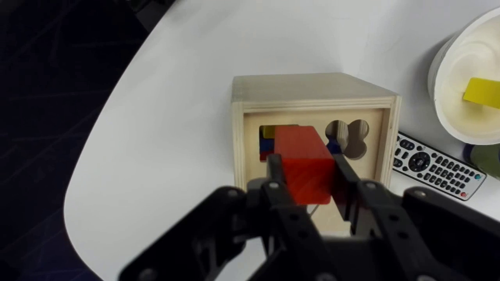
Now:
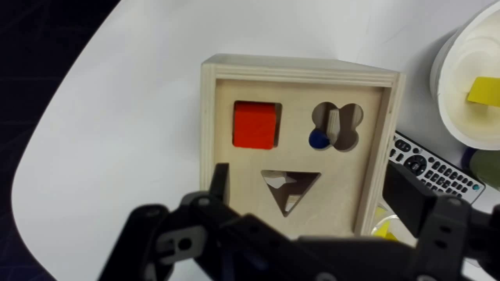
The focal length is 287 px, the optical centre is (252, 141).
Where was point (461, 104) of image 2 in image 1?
[457, 102]
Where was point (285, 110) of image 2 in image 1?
hidden
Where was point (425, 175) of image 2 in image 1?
[430, 169]
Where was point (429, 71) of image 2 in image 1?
[427, 75]
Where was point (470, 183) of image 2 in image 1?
[472, 173]
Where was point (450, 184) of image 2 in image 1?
[454, 175]
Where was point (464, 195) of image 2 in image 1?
[467, 185]
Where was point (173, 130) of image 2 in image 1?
[200, 145]
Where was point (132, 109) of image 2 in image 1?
[163, 129]
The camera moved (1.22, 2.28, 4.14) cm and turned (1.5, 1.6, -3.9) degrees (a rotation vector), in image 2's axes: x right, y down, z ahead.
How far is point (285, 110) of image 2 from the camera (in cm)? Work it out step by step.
Match in image 1: hidden, so can't triangulate
Depth by eye ≈ 20.7 cm
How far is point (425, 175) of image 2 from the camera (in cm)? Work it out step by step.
Match in image 1: (430, 169)
Lens distortion: small
With the camera's turn undone = (430, 169) rotated by (-1.5, -1.6, 3.9) degrees = (417, 188)
Shift in y = 188 - 175 = 13 px
Pixels from centre = 188 - 141 = 47 px
Depth = (focal length × move down - pixels from centre × move ahead) / shift = (287 × 2.28 - 47 × 4.14) / 13 = (654.36 - 194.58) / 13 = 459.78 / 13 = 35.4 cm
